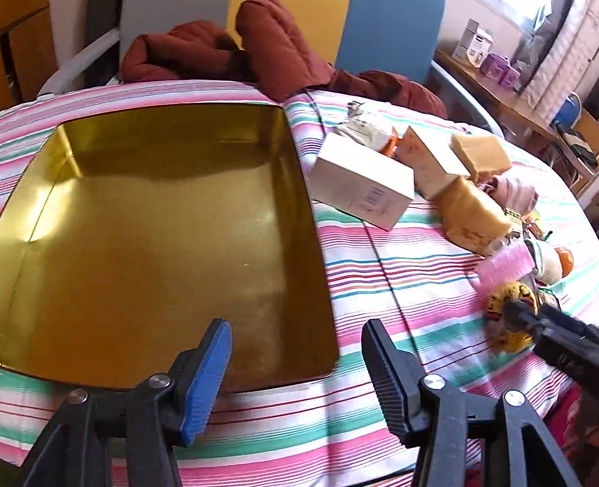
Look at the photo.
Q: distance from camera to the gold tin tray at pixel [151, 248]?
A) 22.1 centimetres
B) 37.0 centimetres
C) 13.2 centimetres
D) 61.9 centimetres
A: A)
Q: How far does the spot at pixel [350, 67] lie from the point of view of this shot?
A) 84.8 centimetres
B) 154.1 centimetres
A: A)
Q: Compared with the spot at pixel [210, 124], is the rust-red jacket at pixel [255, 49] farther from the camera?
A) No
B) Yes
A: B)
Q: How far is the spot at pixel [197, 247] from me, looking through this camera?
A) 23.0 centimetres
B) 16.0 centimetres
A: A)
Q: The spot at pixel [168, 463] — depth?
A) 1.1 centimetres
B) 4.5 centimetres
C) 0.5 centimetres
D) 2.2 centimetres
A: B)
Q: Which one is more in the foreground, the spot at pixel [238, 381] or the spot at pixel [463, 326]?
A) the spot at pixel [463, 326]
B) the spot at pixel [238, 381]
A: B)
